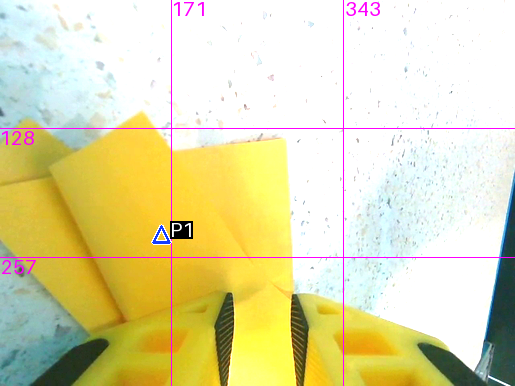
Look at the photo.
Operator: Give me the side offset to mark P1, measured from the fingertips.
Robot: left by 2.4cm
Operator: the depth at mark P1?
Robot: 7.6cm
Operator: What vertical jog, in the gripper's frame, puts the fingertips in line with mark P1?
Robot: up by 2.9cm
